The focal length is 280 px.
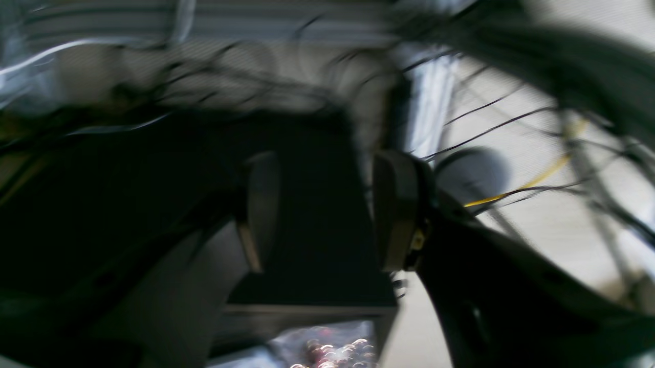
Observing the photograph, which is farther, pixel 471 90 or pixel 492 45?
pixel 471 90

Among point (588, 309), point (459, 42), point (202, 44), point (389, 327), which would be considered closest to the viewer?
point (588, 309)

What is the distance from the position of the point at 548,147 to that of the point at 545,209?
0.20 m

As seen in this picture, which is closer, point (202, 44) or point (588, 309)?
point (588, 309)

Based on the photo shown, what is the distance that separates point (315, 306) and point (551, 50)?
0.31 meters

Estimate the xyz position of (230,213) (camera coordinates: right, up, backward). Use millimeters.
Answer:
(-32, -8, -87)

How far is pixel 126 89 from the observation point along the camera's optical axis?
620 mm

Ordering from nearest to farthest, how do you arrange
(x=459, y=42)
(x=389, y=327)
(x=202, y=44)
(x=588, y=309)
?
(x=588, y=309)
(x=389, y=327)
(x=459, y=42)
(x=202, y=44)

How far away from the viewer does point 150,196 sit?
1.203 ft

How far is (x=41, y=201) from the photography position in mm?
341

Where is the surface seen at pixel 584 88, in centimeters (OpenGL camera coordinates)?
(19.6, 7.7, -21.4)

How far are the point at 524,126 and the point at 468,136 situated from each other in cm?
12.8

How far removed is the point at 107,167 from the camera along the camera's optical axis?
406 millimetres

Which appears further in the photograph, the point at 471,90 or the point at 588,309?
the point at 471,90

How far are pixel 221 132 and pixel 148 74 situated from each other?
0.825 feet

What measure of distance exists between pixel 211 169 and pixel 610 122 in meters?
0.45

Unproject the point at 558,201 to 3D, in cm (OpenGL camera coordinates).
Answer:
(62.9, -3.9, -76.9)

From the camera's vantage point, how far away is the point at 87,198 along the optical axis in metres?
0.35

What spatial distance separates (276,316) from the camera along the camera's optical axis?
261 millimetres

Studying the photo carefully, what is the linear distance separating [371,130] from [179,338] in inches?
26.00

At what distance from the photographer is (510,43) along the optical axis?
28.6cm

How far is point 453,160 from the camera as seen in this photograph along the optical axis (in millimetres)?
720

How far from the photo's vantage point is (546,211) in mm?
789
